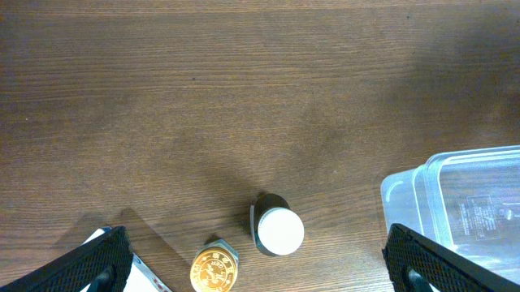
I'm trying to figure out if the container near column 452, row 198 or the white cap is closer to the camera. Which? The white cap is closest.
What's the grasp width for the white cap, in m? About 0.031 metres, judging by the image.
